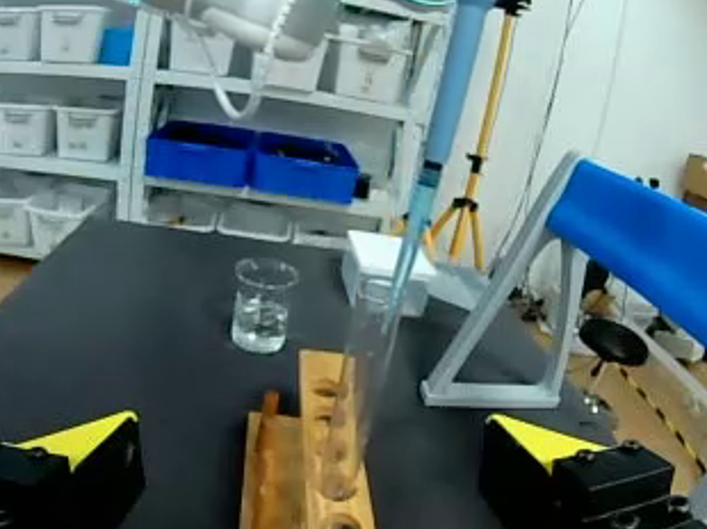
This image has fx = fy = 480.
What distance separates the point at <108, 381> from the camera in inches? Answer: About 15.2 inches from the camera.
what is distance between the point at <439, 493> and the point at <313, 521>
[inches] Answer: They're about 6.9 inches apart.
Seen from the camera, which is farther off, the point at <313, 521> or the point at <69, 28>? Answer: The point at <69, 28> is the more distant one.
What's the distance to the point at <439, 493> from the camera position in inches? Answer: Estimated at 14.0 inches.
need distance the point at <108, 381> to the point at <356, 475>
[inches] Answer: Somewhere around 10.6 inches.
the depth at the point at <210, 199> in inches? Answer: Close to 84.8 inches.
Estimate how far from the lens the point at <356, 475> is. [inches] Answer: It's 9.3 inches away.
